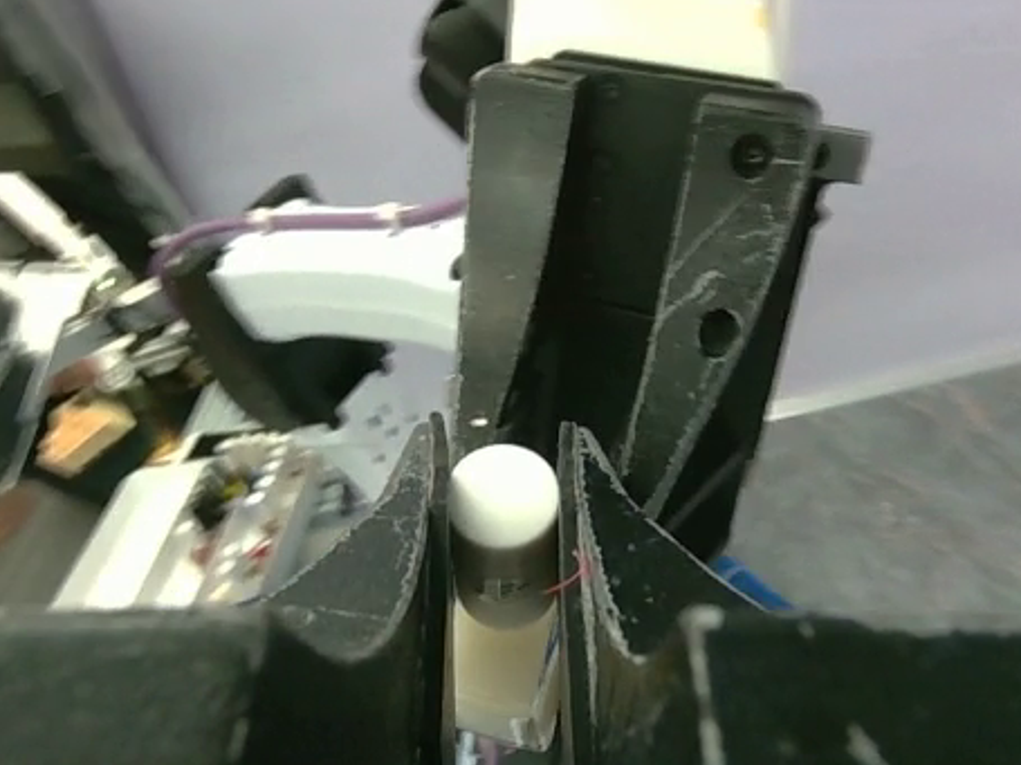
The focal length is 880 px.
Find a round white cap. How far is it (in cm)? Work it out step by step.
Pixel: (501, 485)
Edges: (449, 496), (557, 496)
Size in pixels = 557 - 449 = 108 px
Real size: about 1.4 cm
Depth = focal length * real size / size in pixels = 880 * 1.4 / 108 = 11.4 cm
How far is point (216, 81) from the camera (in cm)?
74.1
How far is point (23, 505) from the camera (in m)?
2.715
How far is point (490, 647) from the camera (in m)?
0.132
